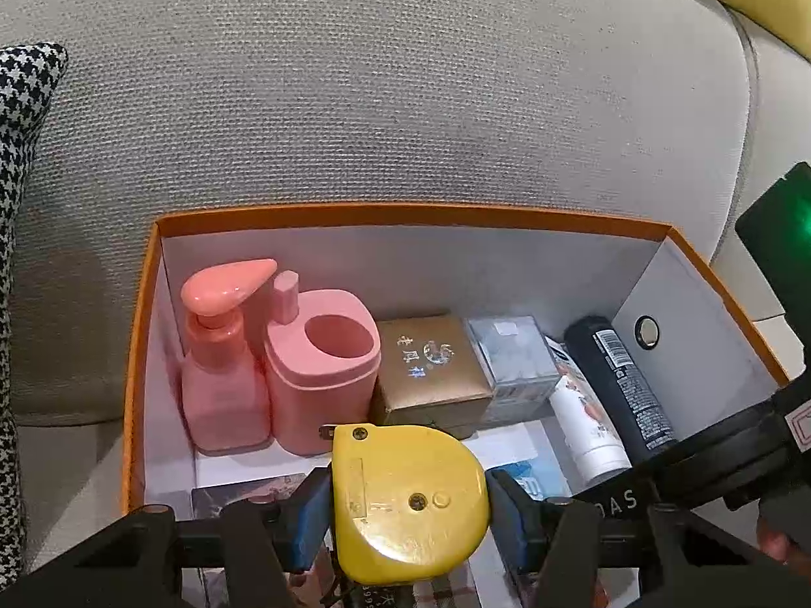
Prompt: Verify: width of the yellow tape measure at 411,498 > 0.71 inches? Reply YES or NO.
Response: YES.

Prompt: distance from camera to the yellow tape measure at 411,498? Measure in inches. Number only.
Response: 5.1

